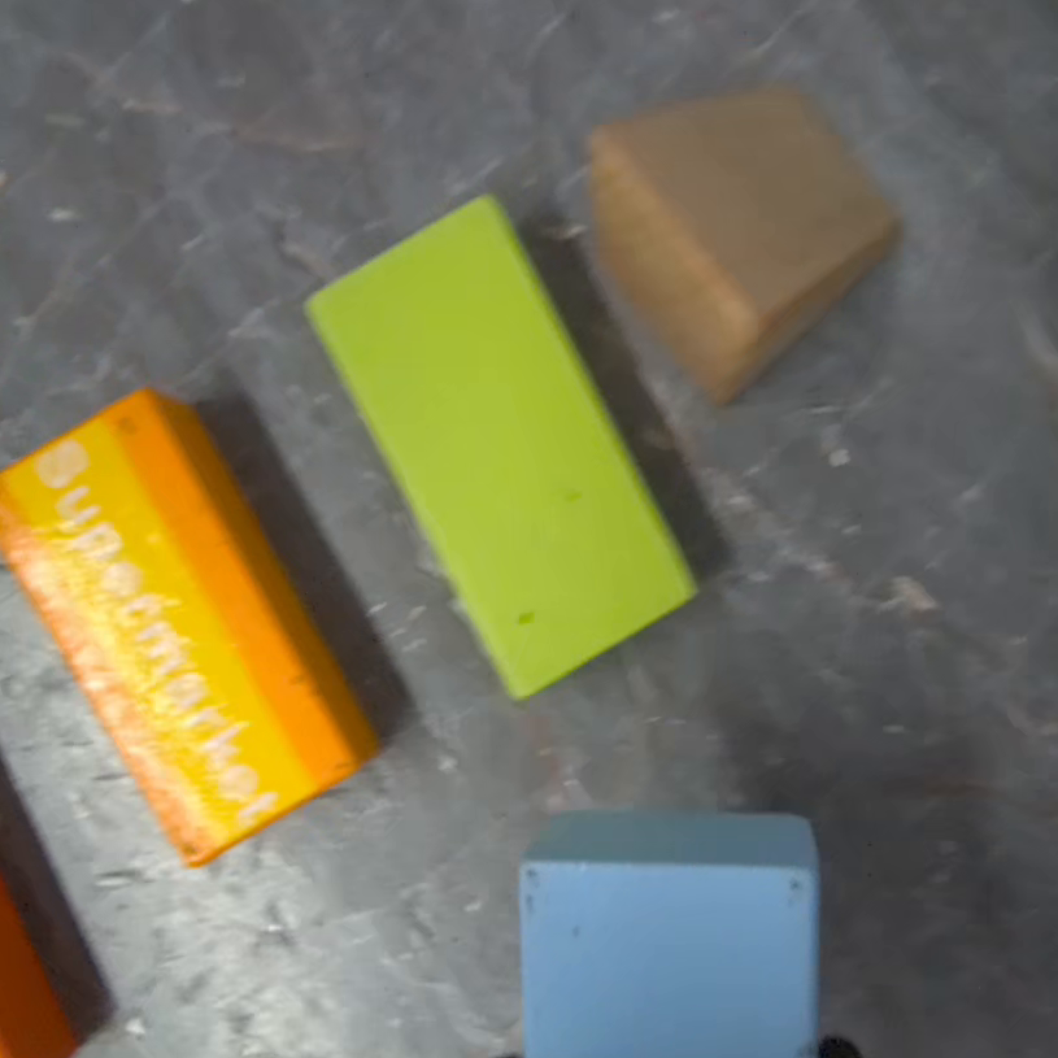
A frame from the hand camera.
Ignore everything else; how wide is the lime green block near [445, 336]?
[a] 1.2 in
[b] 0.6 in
[a]
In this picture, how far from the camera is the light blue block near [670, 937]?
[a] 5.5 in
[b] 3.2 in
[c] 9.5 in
[b]
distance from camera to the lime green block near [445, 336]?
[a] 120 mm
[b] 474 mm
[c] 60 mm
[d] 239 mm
[a]
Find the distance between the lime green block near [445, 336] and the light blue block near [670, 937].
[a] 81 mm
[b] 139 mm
[a]
